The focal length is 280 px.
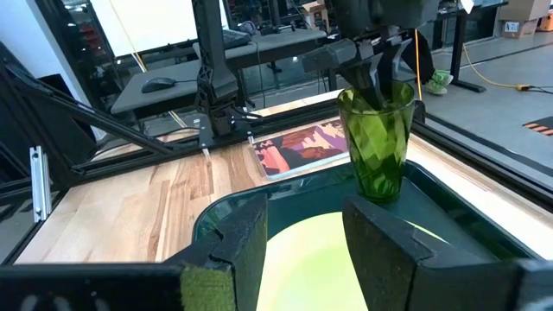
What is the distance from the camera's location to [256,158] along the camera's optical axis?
57.8 cm

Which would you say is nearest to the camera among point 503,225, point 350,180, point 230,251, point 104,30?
point 230,251

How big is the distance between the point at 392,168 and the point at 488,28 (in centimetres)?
468.2

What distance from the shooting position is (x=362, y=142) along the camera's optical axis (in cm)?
36.1

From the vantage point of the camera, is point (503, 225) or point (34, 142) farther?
point (34, 142)

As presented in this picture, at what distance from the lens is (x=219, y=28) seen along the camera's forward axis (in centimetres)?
53.3

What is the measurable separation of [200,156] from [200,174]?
0.075m

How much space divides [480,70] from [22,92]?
3.726 meters

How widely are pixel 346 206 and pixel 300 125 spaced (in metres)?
0.584

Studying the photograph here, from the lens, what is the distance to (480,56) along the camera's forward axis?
3409 millimetres

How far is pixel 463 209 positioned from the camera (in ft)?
1.150

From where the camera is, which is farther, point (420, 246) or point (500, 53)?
point (500, 53)

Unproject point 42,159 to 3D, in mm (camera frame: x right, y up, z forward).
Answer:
(-471, -6, 546)

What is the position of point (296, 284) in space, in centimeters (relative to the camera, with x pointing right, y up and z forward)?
(1.7, -14.3, 31.1)

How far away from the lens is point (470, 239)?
330 millimetres

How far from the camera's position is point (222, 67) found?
570 mm

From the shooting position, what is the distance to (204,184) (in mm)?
527

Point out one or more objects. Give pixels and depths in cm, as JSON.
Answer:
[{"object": "green tumbler cup", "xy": [378, 142], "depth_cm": 34.9}]
